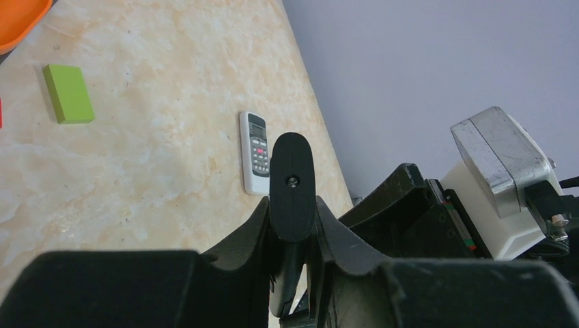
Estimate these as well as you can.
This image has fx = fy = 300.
[INFO] the spot at pixel <46, 61> depth estimate: 262 mm
[INFO] farther object (the spot at pixel <558, 155> | the spot at pixel <51, 41>): the spot at pixel <558, 155>
[INFO] farther one between the spot at pixel <90, 62> and the spot at pixel <389, 45>: the spot at pixel <389, 45>
[INFO] lens-to-spot at pixel <395, 255> distance: 206 mm
[INFO] distance camera to the spot at pixel <446, 101>: 696 mm
